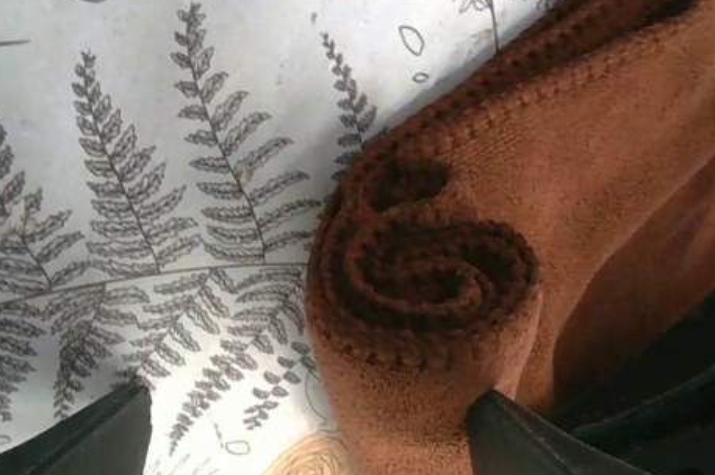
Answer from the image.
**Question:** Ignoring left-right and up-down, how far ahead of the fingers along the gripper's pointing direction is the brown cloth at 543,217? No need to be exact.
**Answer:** 5cm.

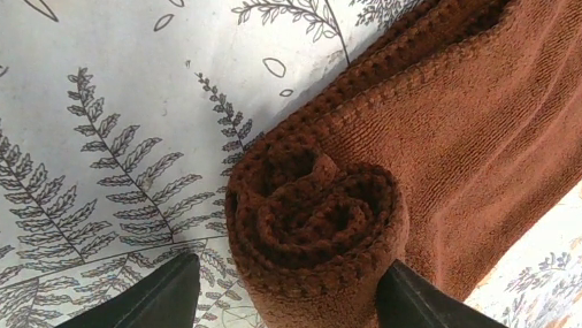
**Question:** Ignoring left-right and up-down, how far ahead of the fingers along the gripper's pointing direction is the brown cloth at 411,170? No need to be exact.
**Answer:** 4cm.

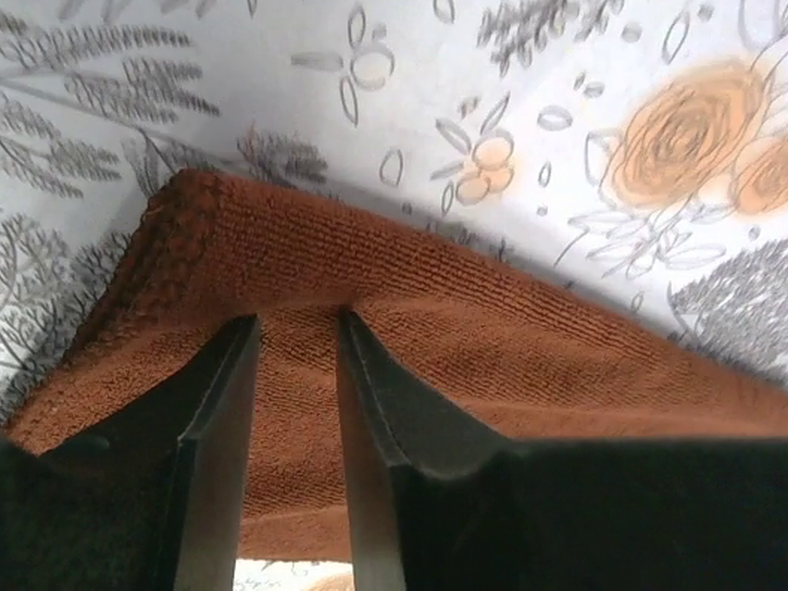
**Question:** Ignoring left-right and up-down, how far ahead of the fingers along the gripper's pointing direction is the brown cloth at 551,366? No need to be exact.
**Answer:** 1cm.

